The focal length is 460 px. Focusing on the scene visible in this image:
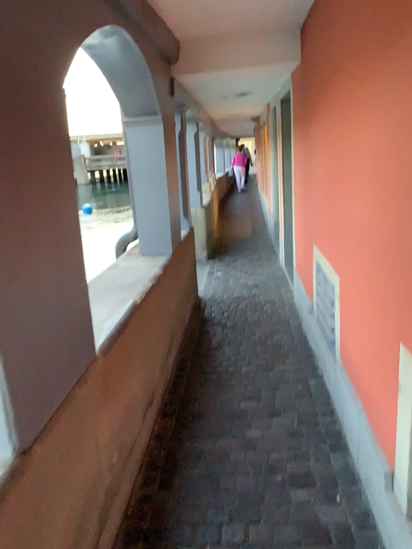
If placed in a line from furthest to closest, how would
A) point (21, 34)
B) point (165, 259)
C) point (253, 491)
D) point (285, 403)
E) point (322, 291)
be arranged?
point (165, 259) → point (322, 291) → point (285, 403) → point (253, 491) → point (21, 34)

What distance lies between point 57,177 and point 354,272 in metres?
1.24

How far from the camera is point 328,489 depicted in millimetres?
1898

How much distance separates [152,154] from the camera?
3203 millimetres

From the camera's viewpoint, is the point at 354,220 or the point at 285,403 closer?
the point at 354,220

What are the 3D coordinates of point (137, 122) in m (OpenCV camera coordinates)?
(-0.46, -0.99, 3.08)

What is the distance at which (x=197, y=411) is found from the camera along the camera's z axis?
8.38 ft

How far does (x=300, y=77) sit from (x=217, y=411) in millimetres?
2200

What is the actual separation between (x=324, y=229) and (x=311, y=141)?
0.64 meters

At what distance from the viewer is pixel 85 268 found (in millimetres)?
2811

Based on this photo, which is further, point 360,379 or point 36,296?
point 360,379

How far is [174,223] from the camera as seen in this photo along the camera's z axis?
3791 mm

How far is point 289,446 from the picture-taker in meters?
2.19

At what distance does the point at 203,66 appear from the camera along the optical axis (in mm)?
3453

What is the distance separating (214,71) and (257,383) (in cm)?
232

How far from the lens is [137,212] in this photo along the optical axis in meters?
3.28

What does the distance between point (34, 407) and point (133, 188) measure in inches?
87.7

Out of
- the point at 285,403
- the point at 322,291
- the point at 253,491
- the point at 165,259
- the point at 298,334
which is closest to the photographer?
the point at 253,491

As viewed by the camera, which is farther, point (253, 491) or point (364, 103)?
point (253, 491)

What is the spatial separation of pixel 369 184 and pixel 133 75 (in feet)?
5.60

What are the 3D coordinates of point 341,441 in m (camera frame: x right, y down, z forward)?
(0.65, 0.83, 2.18)

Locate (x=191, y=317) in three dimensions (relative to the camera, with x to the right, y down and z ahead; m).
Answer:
(-0.12, 0.43, 3.97)

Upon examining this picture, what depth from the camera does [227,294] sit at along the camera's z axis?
455 cm
